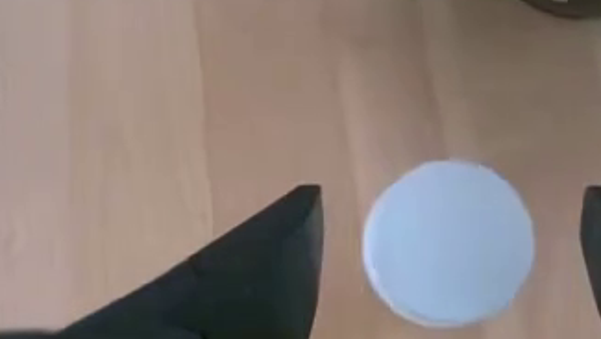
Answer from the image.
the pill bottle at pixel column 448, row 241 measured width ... 37 mm
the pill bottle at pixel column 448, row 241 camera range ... 130 mm
